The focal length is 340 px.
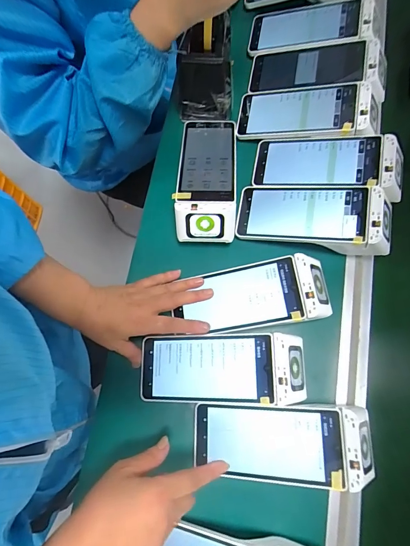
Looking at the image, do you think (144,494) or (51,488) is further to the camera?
(51,488)

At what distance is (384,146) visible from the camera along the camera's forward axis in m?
0.412

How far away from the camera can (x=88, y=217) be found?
130.0 centimetres

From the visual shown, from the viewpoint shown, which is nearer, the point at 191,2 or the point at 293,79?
the point at 191,2

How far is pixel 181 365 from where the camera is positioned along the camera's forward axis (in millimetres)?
417

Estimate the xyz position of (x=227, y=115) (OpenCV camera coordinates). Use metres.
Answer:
(0.034, -0.234, 0.497)

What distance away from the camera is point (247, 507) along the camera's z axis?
1.297 feet

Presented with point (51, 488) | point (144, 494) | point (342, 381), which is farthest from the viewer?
point (342, 381)

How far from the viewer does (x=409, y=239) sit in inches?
18.96

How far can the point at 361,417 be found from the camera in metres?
0.372

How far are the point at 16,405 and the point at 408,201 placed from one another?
51.9 centimetres

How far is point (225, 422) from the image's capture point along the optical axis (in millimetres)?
402

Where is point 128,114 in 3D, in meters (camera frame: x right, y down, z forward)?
(-0.096, -0.198, 0.420)

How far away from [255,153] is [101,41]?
237 mm

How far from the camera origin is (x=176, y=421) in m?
0.421

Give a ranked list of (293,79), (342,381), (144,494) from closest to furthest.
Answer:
(144,494) → (342,381) → (293,79)

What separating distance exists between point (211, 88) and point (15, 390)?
1.492 ft

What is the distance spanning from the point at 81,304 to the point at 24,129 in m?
0.226

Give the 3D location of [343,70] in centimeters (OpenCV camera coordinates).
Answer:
(18.9, -27.6, 45.7)

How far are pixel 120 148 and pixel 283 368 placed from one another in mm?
361

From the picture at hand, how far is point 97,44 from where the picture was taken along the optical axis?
369 millimetres

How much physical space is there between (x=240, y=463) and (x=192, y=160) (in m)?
0.386

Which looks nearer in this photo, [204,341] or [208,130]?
[204,341]
